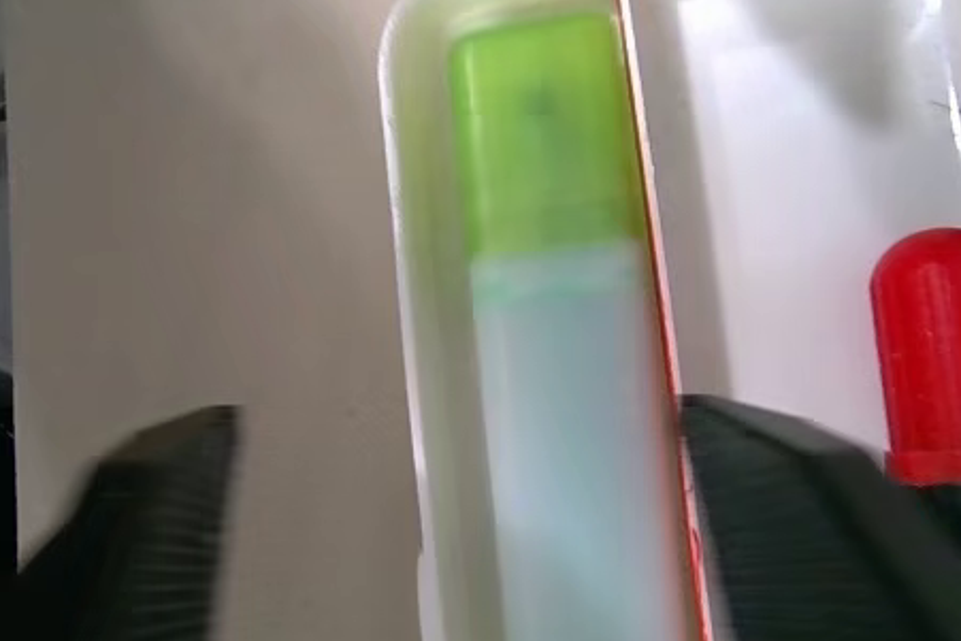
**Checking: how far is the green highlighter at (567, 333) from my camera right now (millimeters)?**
~134 millimeters

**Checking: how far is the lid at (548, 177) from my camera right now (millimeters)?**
~138 millimeters

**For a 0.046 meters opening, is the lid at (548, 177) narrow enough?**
yep

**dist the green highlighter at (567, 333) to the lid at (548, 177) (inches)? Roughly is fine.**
~1 inch

